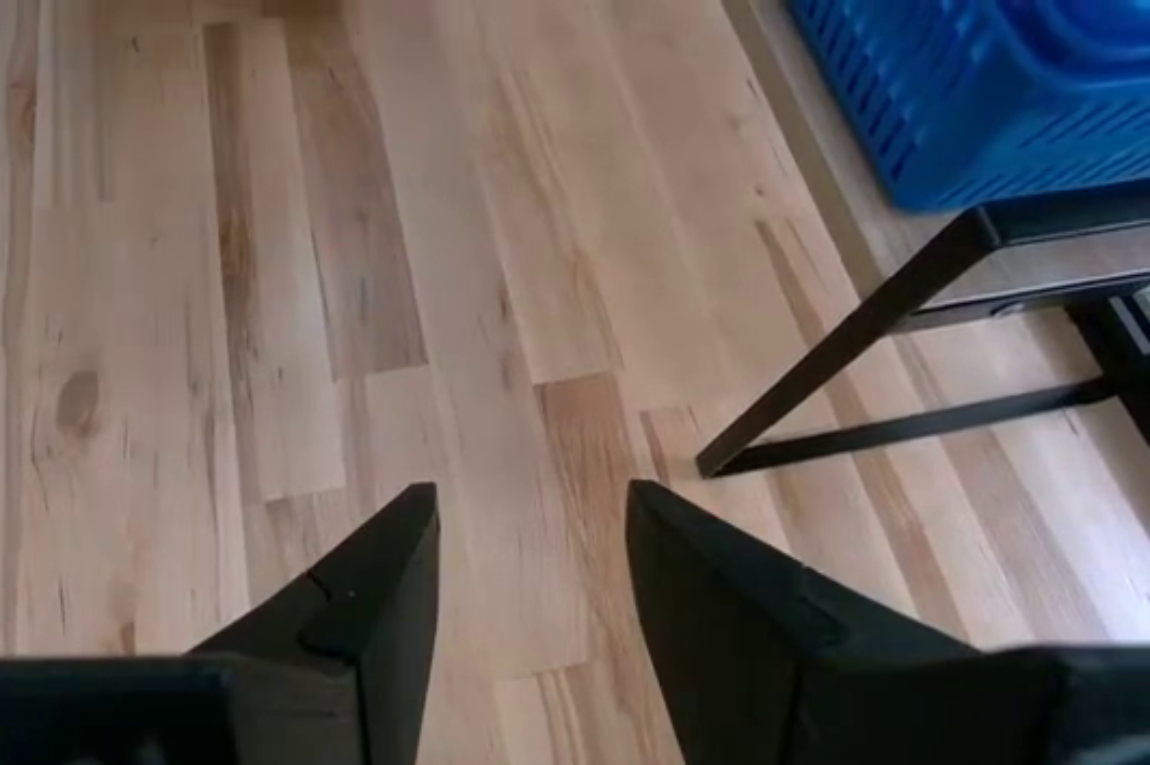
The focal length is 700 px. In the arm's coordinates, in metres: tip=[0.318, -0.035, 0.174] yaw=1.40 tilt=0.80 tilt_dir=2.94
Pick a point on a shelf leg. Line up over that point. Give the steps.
Shelf leg: pixel (850, 355)
Going straight down, the gripper lands at: (486, 637)
Gap right in the picture ≈ 0.095 m
Gap up in the picture ≈ 0.063 m
Picture right, in the arm's axes = (cos(yaw), sin(yaw)) = (cos(1.40), sin(1.40)) = (0.170, 0.985)
Picture up, in the arm's axes = (-sin(yaw), cos(yaw)) = (-0.985, 0.170)
Move = gap right × picture right + gap up × picture up = 0.095 × (0.170, 0.985) + 0.063 × (-0.985, 0.170) = (-0.046, 0.104) m
Goal = tip + move = (0.318, -0.035) + (-0.046, 0.104) = (0.272, 0.069) m
Distance to move = √((-0.046)² + 0.104²) = 0.114 m
Lined up before the move (within 0.02 m)? 0.114 ≥ 0.02, so no
